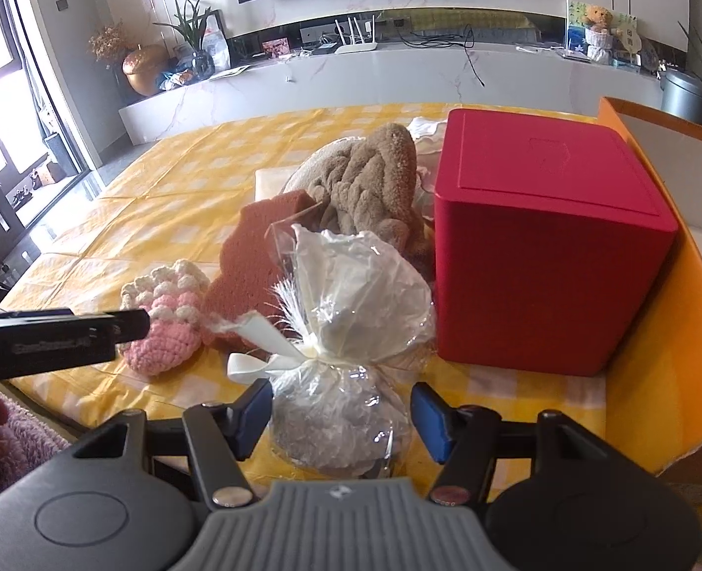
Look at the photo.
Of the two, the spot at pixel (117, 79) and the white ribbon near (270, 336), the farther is the spot at pixel (117, 79).
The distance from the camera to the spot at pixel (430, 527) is 5 cm.
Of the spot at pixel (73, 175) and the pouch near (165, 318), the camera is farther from the spot at pixel (73, 175).
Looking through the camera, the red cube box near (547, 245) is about 15 cm away.
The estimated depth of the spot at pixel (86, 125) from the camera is 191 cm.
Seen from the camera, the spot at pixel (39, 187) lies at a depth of 240 cm.
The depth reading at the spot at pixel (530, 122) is 20 cm.
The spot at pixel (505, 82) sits 139 cm from the camera.
